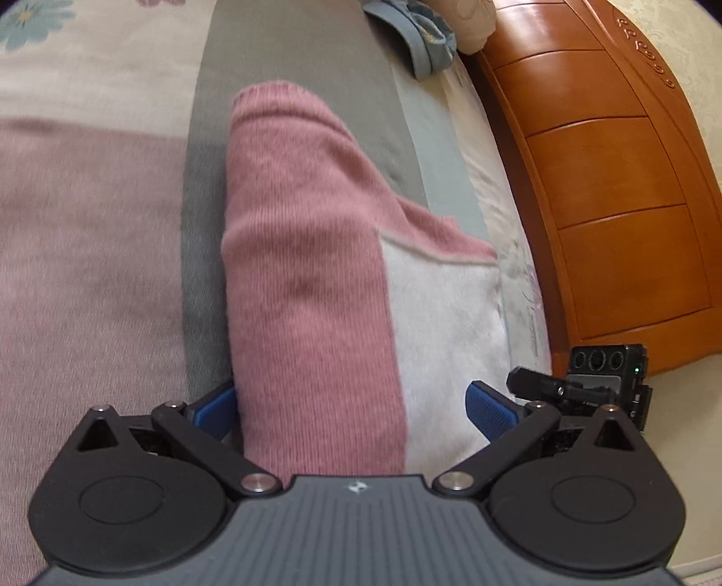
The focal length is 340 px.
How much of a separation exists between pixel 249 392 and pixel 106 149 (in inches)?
5.02

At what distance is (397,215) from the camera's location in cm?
19.0

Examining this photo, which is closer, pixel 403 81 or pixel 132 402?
pixel 132 402

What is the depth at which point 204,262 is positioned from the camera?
0.470 ft

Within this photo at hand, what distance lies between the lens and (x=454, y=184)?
403 millimetres

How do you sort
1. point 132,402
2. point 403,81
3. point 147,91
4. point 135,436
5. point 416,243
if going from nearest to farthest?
point 135,436, point 132,402, point 147,91, point 416,243, point 403,81

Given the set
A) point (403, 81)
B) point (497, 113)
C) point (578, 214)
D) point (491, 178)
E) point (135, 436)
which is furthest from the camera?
point (497, 113)

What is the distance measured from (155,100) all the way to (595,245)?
2.678ft

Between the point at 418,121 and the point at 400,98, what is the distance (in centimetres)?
4.0

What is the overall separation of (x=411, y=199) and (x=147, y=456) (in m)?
0.293

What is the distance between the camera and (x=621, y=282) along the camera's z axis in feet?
1.917

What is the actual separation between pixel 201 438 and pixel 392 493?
5.2cm

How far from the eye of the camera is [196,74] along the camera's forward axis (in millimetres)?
149

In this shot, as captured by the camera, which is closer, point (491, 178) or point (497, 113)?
point (491, 178)

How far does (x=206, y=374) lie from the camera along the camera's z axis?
0.132 meters

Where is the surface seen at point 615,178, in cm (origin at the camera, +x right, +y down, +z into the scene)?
(61.6, -30.1, 58.3)

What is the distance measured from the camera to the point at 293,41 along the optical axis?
0.221 m

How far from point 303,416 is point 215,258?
0.084m

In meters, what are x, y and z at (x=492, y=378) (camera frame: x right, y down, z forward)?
(0.108, 0.059, 0.248)

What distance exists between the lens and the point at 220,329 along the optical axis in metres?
0.142

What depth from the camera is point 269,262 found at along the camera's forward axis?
0.403ft

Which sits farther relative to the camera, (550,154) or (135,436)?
(550,154)

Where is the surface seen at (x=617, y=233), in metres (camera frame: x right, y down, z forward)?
(0.597, -0.162, 0.588)
